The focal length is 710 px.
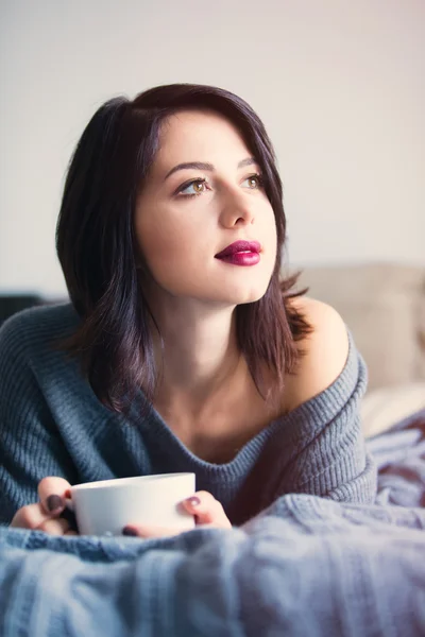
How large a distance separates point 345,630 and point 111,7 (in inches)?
70.6

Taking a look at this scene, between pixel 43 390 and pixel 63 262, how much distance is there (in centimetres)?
17

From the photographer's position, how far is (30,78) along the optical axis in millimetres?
1914

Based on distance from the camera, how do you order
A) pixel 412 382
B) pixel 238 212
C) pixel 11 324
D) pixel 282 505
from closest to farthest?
1. pixel 282 505
2. pixel 238 212
3. pixel 11 324
4. pixel 412 382

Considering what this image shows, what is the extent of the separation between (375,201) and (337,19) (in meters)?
0.47

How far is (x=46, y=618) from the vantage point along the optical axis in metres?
0.43

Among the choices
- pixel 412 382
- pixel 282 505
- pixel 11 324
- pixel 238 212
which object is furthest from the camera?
pixel 412 382

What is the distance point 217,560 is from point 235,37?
1.64 m

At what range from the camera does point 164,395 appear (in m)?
0.99

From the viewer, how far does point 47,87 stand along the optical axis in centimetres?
191

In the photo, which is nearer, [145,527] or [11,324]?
[145,527]

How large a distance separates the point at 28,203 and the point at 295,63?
2.64 feet

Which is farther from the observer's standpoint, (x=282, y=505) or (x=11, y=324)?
(x=11, y=324)

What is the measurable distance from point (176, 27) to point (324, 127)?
1.53ft

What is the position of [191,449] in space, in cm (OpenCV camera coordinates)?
(-3, 18, 98)

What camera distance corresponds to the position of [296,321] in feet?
3.31

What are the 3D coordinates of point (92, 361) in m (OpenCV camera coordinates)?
(-0.16, 0.06, 0.94)

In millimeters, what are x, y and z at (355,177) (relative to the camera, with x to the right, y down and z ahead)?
(375, -369, 1864)

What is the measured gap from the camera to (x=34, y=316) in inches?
40.4

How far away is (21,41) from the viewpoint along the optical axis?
1.90 m

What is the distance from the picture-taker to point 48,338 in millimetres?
994

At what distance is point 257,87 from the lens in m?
1.83
